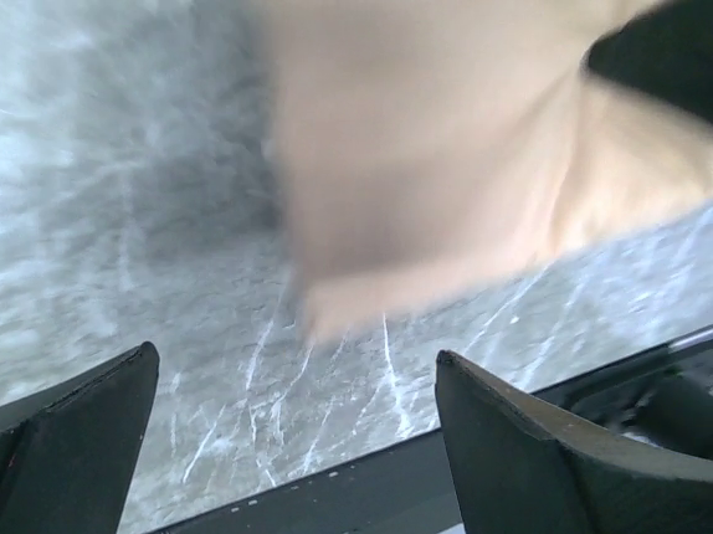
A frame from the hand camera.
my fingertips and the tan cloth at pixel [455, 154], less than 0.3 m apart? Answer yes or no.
yes

